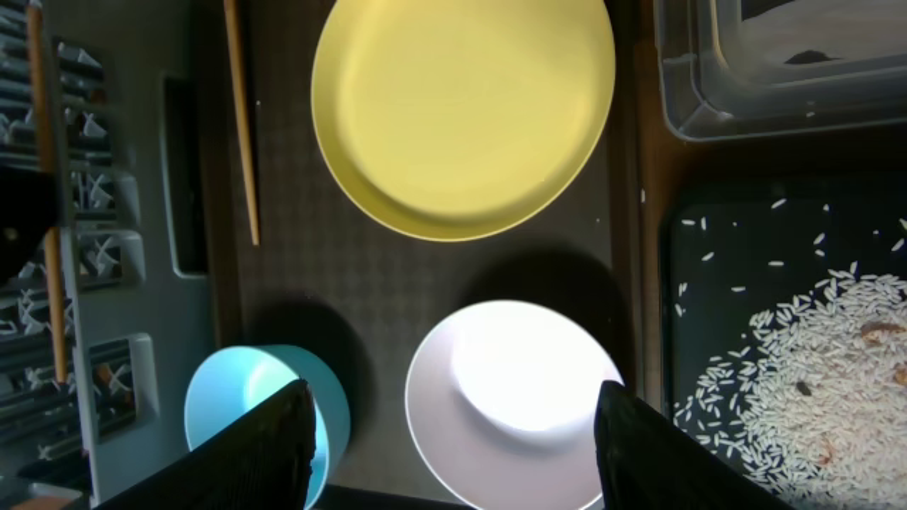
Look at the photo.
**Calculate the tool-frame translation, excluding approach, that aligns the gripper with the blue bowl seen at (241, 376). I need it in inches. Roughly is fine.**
6 left, then 6 down

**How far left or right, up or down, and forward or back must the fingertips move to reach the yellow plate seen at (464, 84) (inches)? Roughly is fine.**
0 right, then 2 up, then 9 forward

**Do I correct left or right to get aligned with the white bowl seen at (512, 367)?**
right

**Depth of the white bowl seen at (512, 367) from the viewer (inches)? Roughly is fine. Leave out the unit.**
11

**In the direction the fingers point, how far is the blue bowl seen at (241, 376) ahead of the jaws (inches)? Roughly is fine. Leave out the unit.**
8

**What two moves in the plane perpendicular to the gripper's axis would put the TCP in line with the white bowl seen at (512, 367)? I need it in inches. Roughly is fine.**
1 right, then 4 down

